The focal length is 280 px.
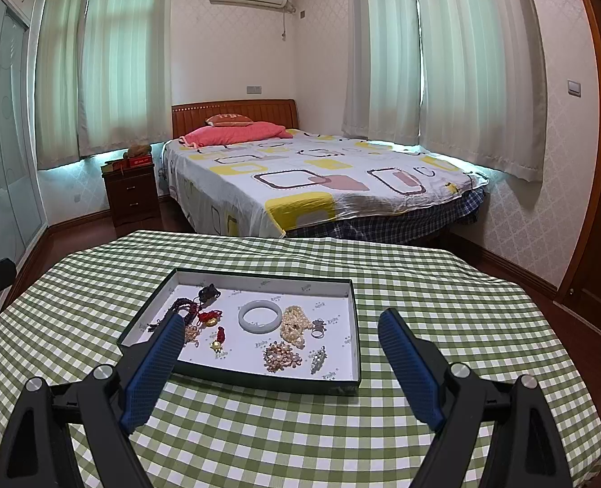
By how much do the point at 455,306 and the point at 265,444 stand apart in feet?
1.31

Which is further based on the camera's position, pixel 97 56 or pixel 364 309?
pixel 97 56

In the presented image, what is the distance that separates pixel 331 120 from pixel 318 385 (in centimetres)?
258.2

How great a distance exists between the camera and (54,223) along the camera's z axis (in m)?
1.88

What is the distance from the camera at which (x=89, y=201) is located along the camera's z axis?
2040 millimetres

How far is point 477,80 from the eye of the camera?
114.9cm

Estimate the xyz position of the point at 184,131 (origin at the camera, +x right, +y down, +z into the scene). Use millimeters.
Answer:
(-1079, -1072, 2294)

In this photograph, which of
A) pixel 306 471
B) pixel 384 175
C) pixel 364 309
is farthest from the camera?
pixel 384 175

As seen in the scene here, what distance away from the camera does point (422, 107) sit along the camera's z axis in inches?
63.57

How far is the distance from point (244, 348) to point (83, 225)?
259.4 cm

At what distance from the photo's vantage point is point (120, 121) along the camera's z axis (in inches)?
74.65

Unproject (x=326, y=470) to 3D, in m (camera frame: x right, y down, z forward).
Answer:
(0.032, 0.234, 0.212)

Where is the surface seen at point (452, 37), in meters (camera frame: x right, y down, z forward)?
(0.986, -1.272, 1.159)

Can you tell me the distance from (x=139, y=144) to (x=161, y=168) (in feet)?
1.04

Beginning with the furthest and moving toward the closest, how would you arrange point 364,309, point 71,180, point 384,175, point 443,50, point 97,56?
point 71,180 → point 97,56 → point 443,50 → point 384,175 → point 364,309

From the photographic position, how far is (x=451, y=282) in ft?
1.69

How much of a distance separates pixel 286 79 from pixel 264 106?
0.45 m

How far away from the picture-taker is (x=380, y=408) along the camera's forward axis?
0.28 m

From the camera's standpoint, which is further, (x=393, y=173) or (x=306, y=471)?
(x=393, y=173)

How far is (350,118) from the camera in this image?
85.08 inches

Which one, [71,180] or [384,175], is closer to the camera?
[384,175]

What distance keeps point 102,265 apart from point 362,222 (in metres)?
0.78

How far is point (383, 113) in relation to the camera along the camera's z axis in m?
1.83
